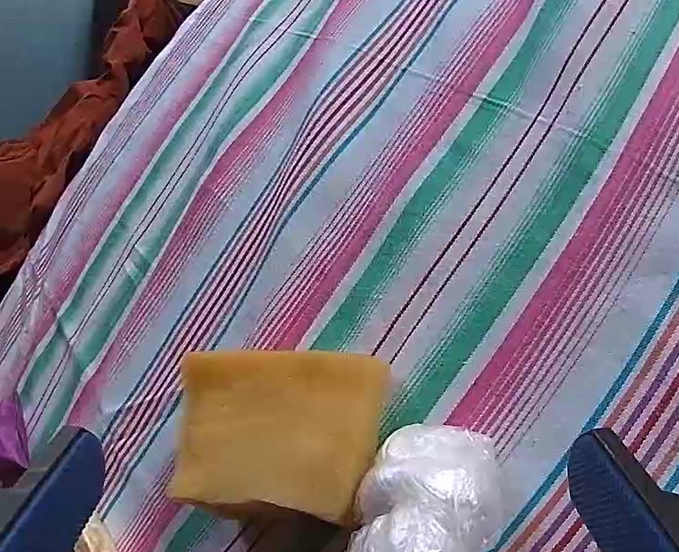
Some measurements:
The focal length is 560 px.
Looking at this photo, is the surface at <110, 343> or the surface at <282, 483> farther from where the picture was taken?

the surface at <110, 343>

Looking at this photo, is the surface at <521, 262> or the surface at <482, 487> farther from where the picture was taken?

the surface at <521, 262>

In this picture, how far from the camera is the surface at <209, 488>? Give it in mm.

171 mm

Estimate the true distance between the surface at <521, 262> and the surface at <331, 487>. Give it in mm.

93 mm

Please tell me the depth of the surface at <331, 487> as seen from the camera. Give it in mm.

160 mm

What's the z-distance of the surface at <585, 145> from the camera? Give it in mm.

176 mm

